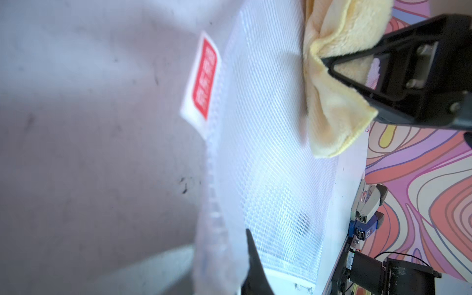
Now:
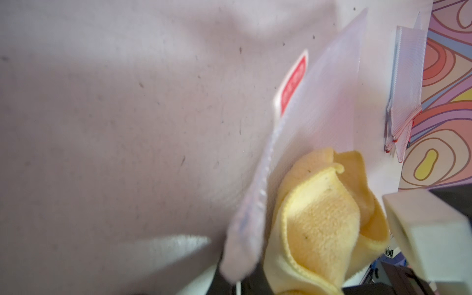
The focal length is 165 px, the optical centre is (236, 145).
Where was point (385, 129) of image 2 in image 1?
hidden
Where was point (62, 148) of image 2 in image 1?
out of view
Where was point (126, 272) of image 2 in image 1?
out of view
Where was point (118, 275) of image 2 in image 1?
out of view
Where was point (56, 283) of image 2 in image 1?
out of view
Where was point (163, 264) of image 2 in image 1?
out of view
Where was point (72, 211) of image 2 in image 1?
out of view
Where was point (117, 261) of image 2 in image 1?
out of view
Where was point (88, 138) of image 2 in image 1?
out of view
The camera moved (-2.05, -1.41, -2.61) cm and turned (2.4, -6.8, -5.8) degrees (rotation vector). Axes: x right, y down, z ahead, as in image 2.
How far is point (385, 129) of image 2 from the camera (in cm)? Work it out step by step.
Match in image 1: hidden, so can't triangulate
Estimated depth ≈ 29.4 cm
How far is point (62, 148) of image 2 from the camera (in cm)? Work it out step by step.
Match in image 1: out of view, so can't triangulate
Estimated depth ≈ 4.8 cm
